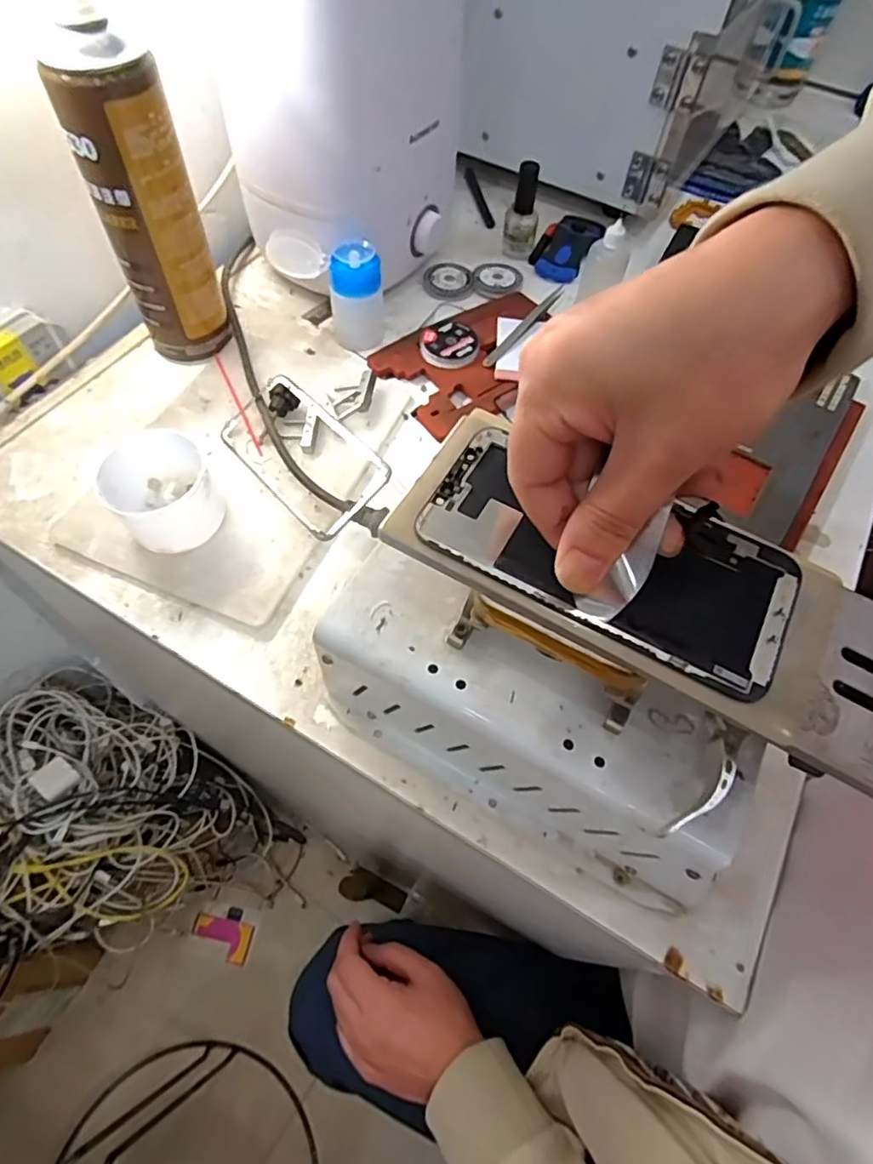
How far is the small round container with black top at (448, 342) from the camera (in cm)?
50.6
